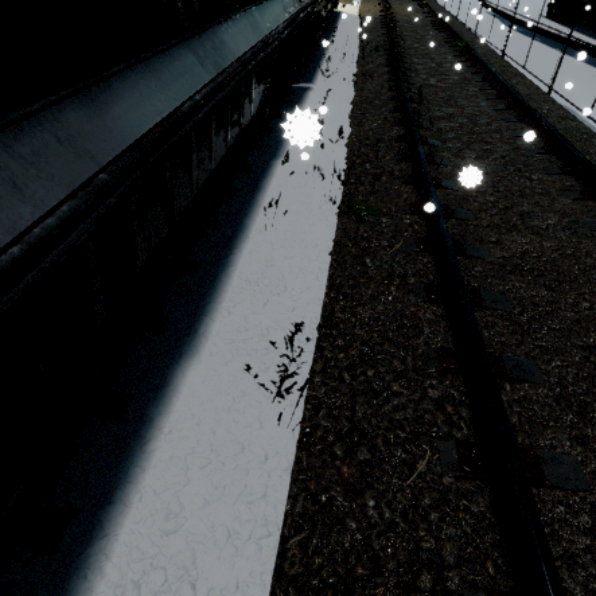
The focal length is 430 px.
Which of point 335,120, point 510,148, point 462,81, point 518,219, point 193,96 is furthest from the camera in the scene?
point 462,81

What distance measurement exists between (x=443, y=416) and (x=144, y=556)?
1.74m

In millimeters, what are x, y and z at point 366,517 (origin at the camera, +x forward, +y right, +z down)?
(2192, 351, 1106)

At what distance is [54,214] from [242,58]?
8.71ft

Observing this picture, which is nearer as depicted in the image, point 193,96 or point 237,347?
point 193,96

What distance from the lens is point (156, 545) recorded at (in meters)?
2.05

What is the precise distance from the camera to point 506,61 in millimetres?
11803

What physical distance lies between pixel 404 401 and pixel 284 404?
0.75 m

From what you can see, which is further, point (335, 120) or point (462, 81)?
point (462, 81)

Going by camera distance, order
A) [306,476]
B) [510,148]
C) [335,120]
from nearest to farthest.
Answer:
[306,476], [510,148], [335,120]

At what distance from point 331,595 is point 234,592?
43cm

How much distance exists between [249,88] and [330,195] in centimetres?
142

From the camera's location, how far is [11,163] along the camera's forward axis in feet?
4.57

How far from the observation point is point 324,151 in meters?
5.94

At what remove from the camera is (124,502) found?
2.16 meters

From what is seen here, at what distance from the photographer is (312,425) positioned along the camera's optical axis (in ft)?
8.70

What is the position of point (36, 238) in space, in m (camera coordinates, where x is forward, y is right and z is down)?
(1.37, -0.82, -0.19)

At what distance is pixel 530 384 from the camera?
9.25 ft

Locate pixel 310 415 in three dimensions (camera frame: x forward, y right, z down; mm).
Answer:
(2714, 81, 731)

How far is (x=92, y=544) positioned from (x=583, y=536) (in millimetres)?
2325

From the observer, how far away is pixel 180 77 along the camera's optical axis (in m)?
2.51

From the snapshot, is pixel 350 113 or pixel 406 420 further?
pixel 350 113

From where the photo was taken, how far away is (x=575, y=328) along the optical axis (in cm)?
325
